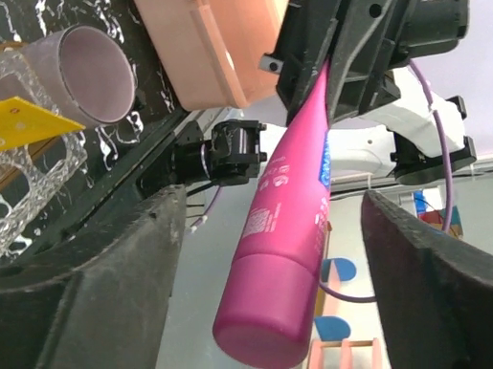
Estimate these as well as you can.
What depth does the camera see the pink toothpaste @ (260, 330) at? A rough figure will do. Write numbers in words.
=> eleven centimetres
